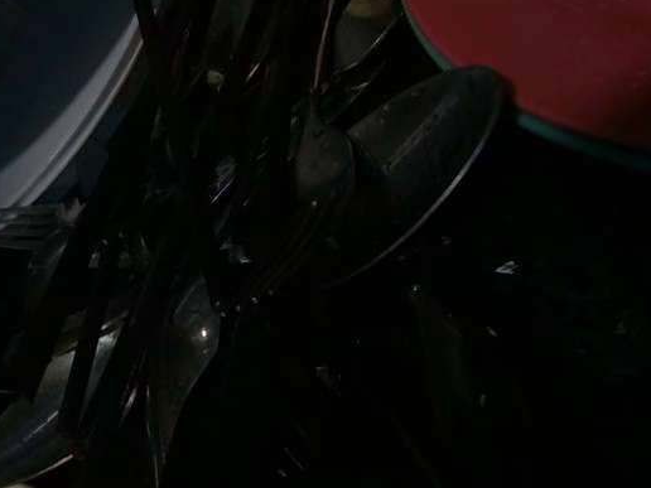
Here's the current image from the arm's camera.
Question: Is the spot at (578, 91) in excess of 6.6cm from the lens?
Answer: Yep.

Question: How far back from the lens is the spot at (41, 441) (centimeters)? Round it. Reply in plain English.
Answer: Estimated at 16cm.

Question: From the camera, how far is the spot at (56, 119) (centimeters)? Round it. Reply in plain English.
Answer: Roughly 25cm.

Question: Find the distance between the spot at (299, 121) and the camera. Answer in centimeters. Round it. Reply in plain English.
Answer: 15cm or so.

